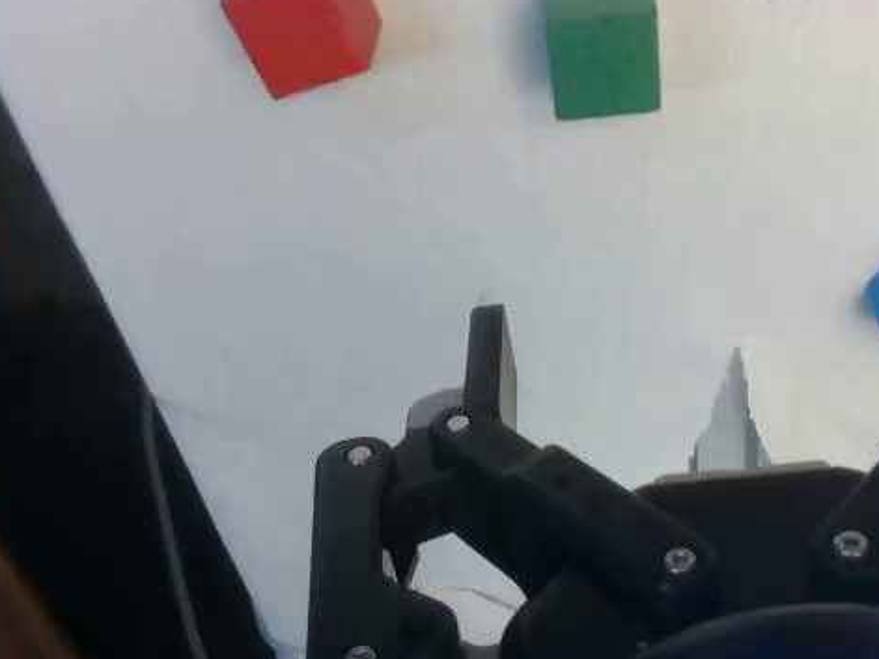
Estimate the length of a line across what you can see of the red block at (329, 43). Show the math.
True span ≈ 6.0 cm
Edges: (241, 43), (377, 43)
Span in pixels = 377 - 241 = 136 px
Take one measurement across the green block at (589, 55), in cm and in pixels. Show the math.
True span ≈ 4.8 cm
Edges: (547, 55), (657, 55)
Span in pixels = 657 - 547 = 110 px
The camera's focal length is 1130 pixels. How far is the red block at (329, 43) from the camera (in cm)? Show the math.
Depth = focal length * true span / span in pixels = 1130 * 6.0 / 136 = 49.9 cm
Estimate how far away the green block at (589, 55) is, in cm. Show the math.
Depth = focal length * true span / span in pixels = 1130 * 4.8 / 110 = 49.3 cm
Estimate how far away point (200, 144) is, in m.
0.59
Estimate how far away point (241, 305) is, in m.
0.67
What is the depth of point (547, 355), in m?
0.69
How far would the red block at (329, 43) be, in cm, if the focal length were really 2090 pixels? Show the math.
Depth = focal length * true span / span in pixels = 2090 * 6.0 / 136 = 92.2 cm
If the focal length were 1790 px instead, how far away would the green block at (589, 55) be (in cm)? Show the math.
Depth = focal length * true span / span in pixels = 1790 * 4.8 / 110 = 78.1 cm
